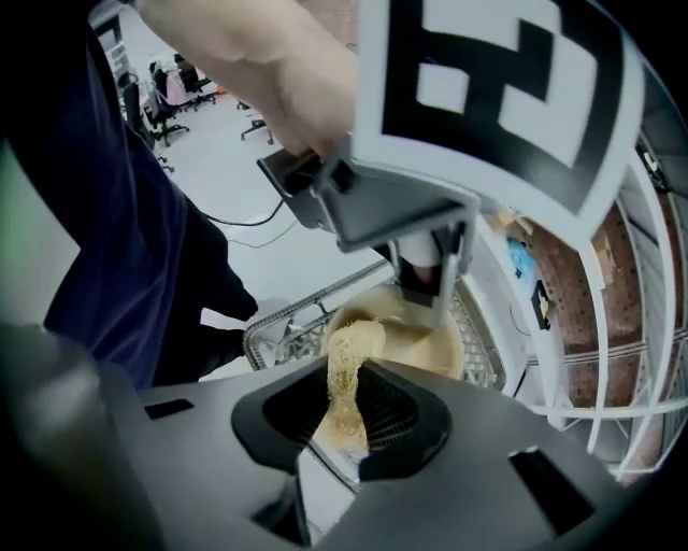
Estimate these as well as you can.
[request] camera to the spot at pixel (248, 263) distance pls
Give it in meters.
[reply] About 0.947 m.
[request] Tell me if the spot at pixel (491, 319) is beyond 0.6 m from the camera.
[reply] yes
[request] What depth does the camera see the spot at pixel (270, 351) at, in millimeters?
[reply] Roughly 298 mm from the viewpoint.
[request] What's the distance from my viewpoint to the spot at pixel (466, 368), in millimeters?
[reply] Somewhere near 370 mm.
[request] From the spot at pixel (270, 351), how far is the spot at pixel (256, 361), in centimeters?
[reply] About 3.5 cm.
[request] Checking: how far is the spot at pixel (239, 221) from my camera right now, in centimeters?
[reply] Looks like 103.5 cm.
